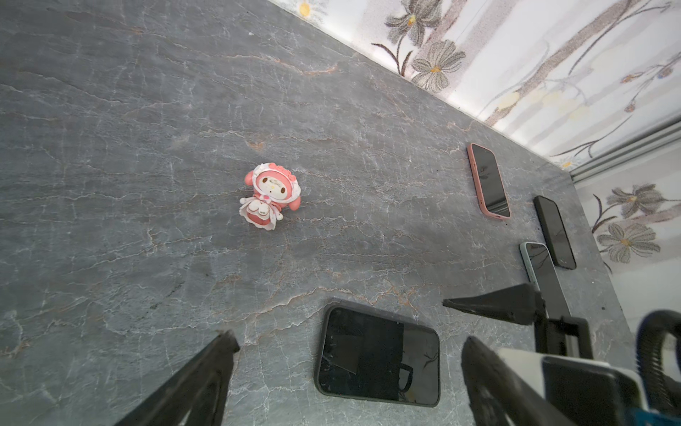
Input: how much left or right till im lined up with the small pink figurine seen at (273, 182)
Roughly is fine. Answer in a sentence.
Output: The side offset from the fingertips to the small pink figurine seen at (273, 182) works out to 0.07 m left.
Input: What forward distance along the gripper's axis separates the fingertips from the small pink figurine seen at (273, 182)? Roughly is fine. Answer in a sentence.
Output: Along the gripper's pointing direction, the small pink figurine seen at (273, 182) lies ahead of the fingertips by 0.16 m.
